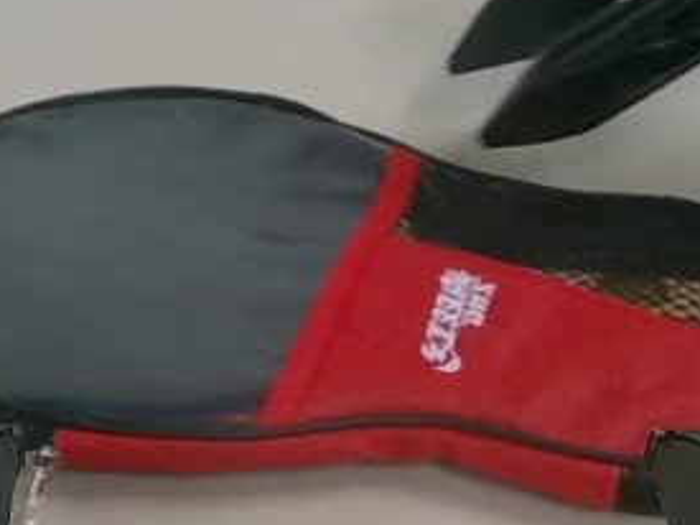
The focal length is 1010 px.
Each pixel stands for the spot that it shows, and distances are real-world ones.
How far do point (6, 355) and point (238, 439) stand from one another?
0.083 metres

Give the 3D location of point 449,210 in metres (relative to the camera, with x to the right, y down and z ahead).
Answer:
(0.032, -0.016, 0.337)

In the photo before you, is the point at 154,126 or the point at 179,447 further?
the point at 154,126

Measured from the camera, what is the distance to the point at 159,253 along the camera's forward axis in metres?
0.326

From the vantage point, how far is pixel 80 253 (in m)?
0.325

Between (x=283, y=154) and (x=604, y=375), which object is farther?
(x=283, y=154)

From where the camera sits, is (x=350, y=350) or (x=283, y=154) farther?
(x=283, y=154)

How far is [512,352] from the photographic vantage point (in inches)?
11.05

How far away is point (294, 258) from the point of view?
1.053 feet

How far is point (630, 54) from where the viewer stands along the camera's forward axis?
12.01 inches

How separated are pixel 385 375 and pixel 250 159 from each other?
11.9 centimetres

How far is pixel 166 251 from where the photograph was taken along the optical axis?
1.074 feet

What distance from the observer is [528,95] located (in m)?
0.324

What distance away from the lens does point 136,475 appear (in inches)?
10.76

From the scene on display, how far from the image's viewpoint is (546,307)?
0.291m

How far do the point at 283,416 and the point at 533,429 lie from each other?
6.4 centimetres

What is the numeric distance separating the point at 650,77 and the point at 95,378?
184 mm

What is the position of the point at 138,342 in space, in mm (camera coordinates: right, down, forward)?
(-62, 24, 294)

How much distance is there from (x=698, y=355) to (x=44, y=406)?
0.584 ft

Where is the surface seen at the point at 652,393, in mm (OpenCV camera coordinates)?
(79, 35, 270)

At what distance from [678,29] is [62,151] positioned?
0.208 meters
